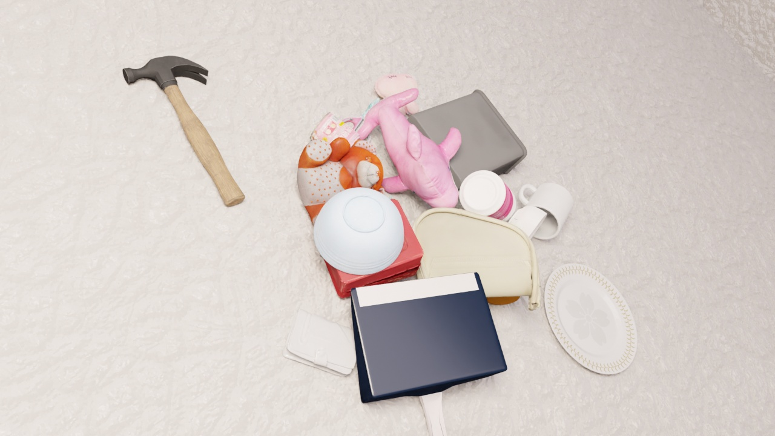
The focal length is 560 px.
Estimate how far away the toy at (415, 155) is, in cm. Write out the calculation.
Edge pixels: (416, 88), (416, 195)
True size parallel to the image plane ≈ 20.4 cm
Size in the image = 195 - 88 = 107 px
Depth = focal length · true size / size in the image = 560 · 20.4 / 107 = 106.8 cm
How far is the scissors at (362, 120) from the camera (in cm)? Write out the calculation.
Edge pixels: (380, 99), (352, 144)
True size parallel to the image plane ≈ 11.3 cm
Size in the image = √((380 - 352)² + (144 - 99)²) = 53 px
Depth = focal length · true size / size in the image = 560 · 11.3 / 53 = 119.4 cm
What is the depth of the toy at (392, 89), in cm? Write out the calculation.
Edge pixels: (374, 87), (417, 87)
True size parallel to the image plane ≈ 9.6 cm
Size in the image = 417 - 374 = 43 px
Depth = focal length · true size / size in the image = 560 · 9.6 / 43 = 125.0 cm
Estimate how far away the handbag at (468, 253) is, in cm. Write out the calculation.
Edge pixels: (417, 238), (538, 273)
True size parallel to the image plane ≈ 23.5 cm
Size in the image = √((538 - 417)² + (273 - 238)²) = 126 px
Depth = focal length · true size / size in the image = 560 · 23.5 / 126 = 104.4 cm
